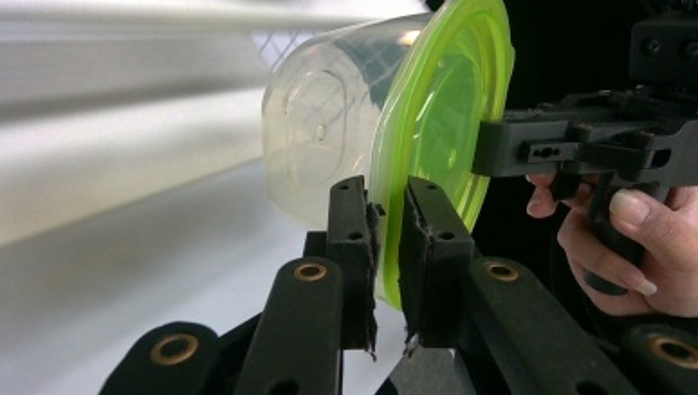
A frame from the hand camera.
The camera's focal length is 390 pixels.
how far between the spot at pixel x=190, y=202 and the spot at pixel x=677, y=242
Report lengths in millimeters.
It's about 327 millimeters.
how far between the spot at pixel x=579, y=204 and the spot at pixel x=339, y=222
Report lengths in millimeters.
It's about 193 millimeters.
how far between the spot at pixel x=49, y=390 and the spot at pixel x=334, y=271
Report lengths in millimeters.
It's about 248 millimeters.
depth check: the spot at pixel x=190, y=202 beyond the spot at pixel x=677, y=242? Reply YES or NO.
YES
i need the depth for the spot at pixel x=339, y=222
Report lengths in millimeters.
The camera is 86 millimeters from the spot at pixel x=339, y=222.
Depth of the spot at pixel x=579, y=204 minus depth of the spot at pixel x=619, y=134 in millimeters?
It's 54 millimeters farther away.
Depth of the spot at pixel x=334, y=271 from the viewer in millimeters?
73 millimeters or so.
